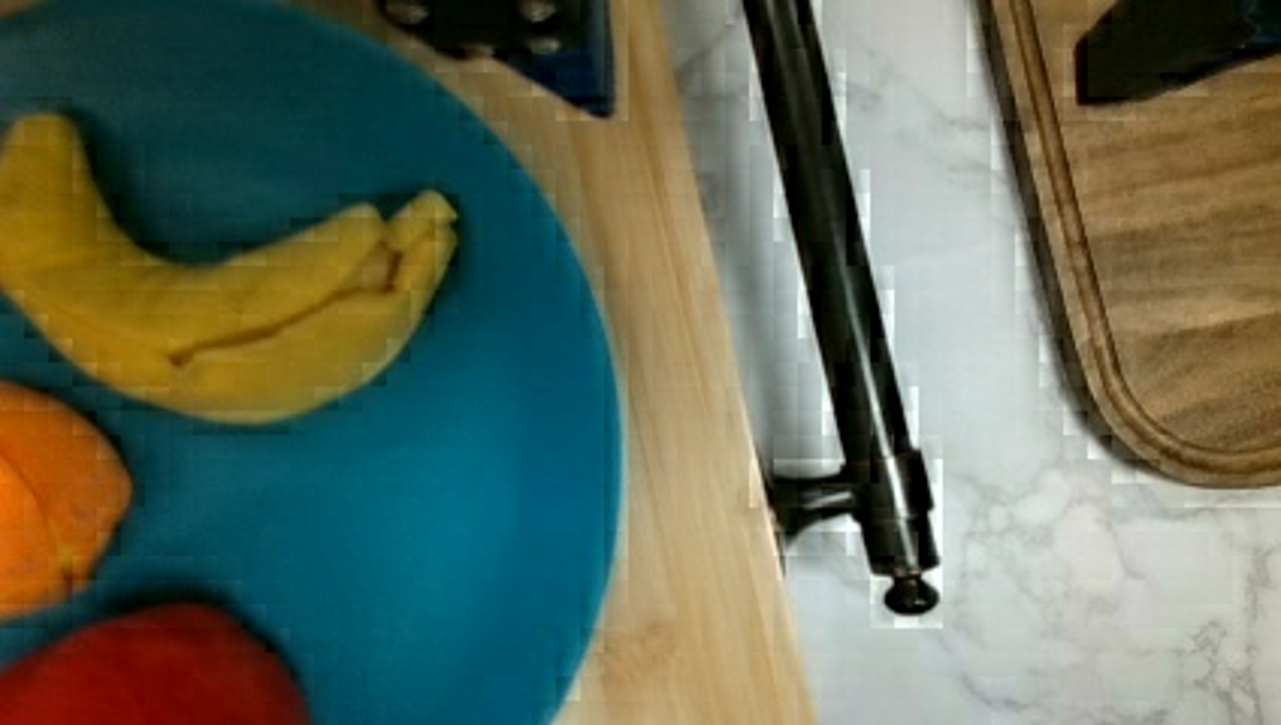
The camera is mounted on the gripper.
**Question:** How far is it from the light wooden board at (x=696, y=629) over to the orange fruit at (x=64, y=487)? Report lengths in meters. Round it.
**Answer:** About 0.16 m.

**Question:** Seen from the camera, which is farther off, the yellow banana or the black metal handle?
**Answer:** The black metal handle.

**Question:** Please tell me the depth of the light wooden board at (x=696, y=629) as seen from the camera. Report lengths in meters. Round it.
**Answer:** About 0.25 m.

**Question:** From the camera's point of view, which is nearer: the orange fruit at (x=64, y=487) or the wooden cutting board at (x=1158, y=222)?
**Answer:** The orange fruit.

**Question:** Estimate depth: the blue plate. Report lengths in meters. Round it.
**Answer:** About 0.25 m.

